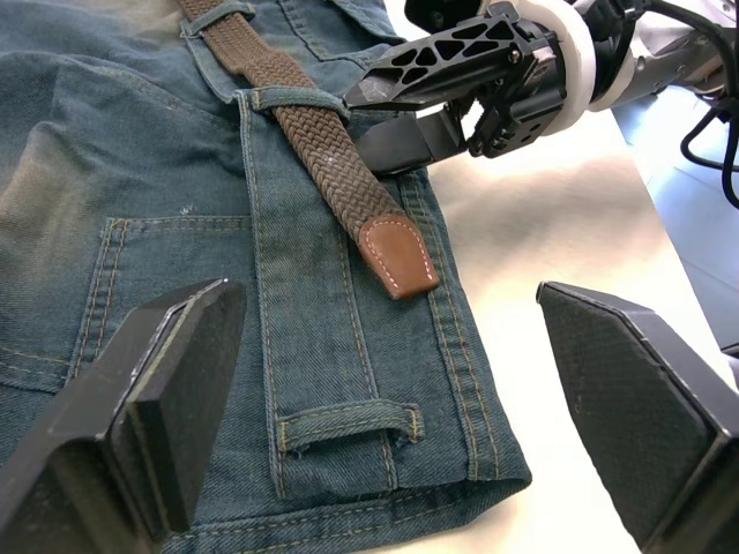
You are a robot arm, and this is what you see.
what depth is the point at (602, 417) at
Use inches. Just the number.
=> 3.1
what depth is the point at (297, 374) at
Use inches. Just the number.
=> 7.0
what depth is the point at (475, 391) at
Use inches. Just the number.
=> 7.2
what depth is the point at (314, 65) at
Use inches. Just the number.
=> 12.4
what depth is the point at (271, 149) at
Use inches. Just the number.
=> 9.3
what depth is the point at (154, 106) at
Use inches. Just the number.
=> 10.8
